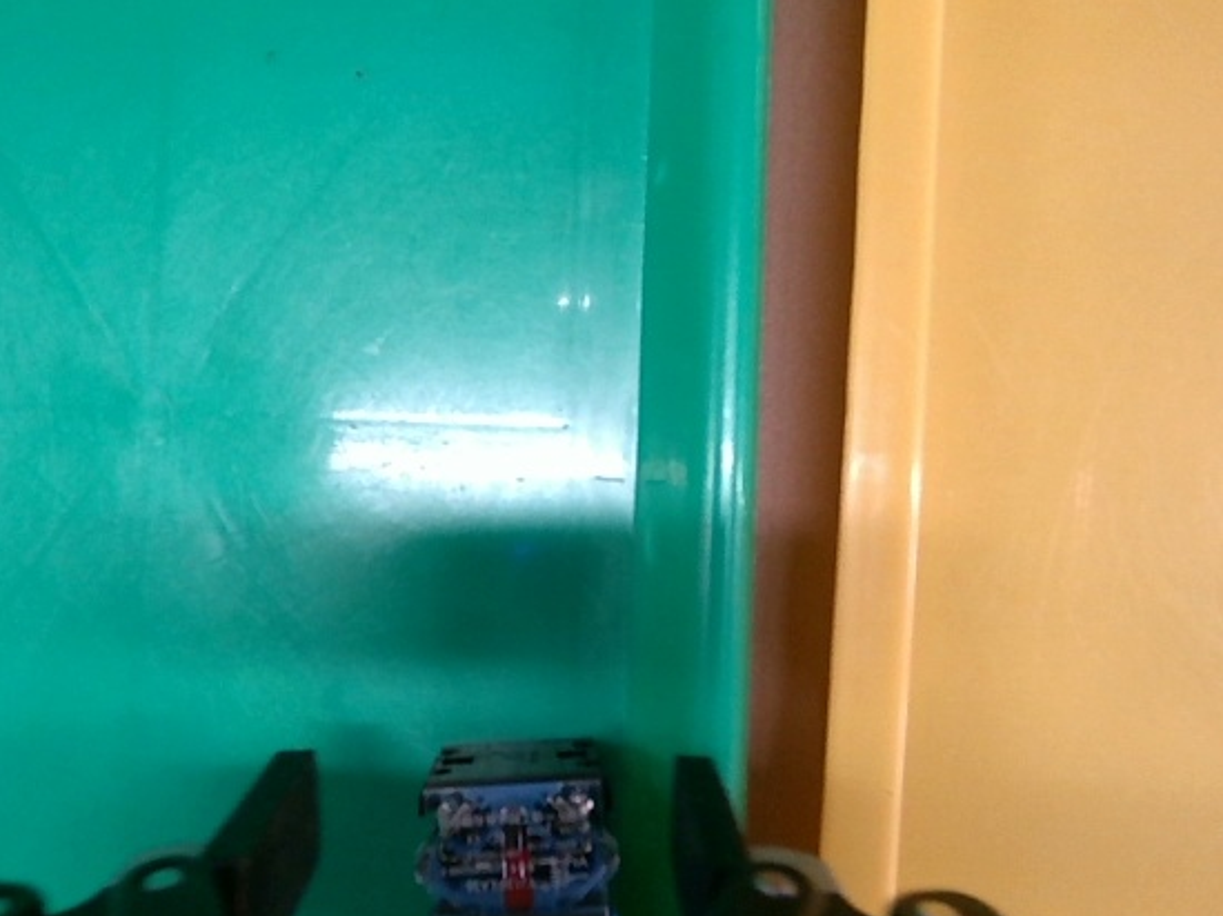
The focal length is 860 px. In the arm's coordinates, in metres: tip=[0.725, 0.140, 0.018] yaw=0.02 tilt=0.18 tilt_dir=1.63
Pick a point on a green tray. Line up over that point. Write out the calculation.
Green tray: at (301, 292)
Spot straight below the gripper: (500, 797)
Error right in the image: about -0.044 m
Error up in the image: about 0.104 m
Image right, in the arm's axes = (cos(yaw), sin(yaw)) = (cos(0.02), sin(0.02)) = (1.000, 0.020)
Image up, in the arm's axes = (-sin(yaw), cos(yaw)) = (-0.020, 1.000)
Move = error right * image right + error up * image up = -0.044 * (1.000, 0.020) + 0.104 * (-0.020, 1.000) = (-0.046, 0.103) m
New position = tip + move = (0.725, 0.140) + (-0.046, 0.103) = (0.679, 0.243) m
Length of the move = sqrt((-0.046)^2 + 0.103^2) = 0.113 m
Lined up before the move (within 0.02 m)? 0.113 >= 0.02, so no
